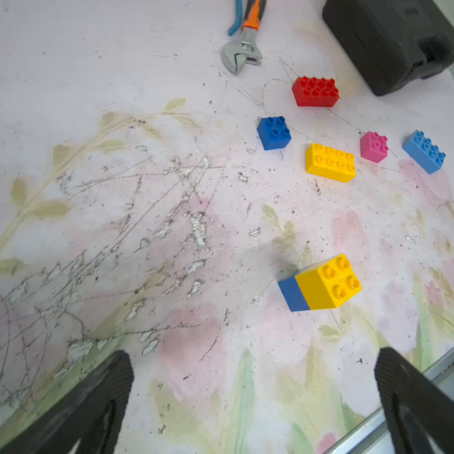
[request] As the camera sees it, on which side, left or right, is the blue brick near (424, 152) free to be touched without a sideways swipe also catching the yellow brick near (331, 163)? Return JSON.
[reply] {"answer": "right"}
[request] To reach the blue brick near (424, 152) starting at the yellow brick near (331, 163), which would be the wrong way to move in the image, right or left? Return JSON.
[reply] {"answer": "left"}
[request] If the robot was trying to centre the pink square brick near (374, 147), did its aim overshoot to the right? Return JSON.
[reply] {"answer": "no"}
